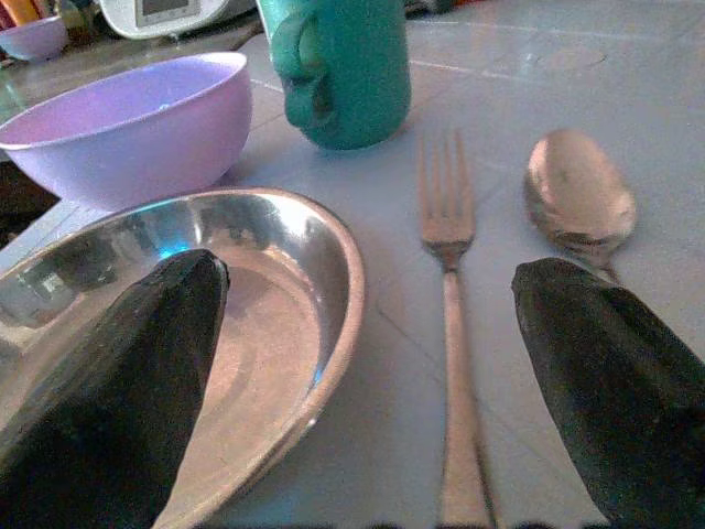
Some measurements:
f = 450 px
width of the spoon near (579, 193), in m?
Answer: It's about 0.048 m across.
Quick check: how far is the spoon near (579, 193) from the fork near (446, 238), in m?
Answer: Around 0.052 m, point to point.
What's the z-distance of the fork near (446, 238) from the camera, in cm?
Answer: The depth is 18.2 cm.
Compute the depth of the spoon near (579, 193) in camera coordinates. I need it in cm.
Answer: About 16.8 cm.
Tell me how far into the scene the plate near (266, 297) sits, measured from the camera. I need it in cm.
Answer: Estimated at 17.4 cm.
